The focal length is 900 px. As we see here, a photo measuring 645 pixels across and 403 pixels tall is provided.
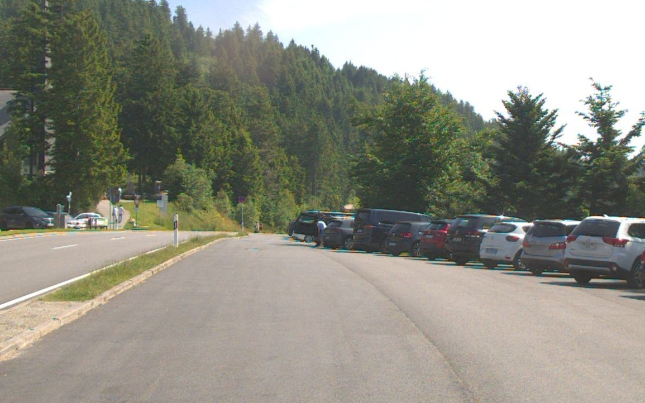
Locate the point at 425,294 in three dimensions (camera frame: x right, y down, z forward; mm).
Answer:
(1932, 1659, 16751)

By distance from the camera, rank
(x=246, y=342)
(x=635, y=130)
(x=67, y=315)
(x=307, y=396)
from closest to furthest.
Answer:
(x=307, y=396), (x=246, y=342), (x=67, y=315), (x=635, y=130)

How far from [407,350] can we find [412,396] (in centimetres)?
236

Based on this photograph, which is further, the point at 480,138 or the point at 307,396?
the point at 480,138

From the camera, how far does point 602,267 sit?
21367 mm

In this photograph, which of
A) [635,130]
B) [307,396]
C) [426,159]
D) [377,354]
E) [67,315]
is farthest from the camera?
[426,159]

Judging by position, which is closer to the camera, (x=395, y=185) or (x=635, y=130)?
(x=635, y=130)

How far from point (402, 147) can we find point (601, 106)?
42.5ft

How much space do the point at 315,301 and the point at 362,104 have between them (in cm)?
4648

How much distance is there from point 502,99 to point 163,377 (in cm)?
3795

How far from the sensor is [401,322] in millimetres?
12330

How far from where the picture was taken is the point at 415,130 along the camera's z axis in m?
50.8

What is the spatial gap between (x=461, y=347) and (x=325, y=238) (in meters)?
33.4

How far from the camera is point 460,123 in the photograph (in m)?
49.5

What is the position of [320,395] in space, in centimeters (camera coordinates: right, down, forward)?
(-2, 151, 739)

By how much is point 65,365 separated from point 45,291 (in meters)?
7.33

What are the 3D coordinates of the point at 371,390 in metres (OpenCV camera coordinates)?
(0.41, 1.52, 7.56)

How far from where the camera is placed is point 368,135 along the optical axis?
59472 millimetres

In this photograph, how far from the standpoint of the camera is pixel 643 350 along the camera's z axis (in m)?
10.1

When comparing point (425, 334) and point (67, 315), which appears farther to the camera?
point (67, 315)

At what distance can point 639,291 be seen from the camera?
19838mm

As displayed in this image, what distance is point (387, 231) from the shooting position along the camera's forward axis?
37.3 m

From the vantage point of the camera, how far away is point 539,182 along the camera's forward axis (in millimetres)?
41566
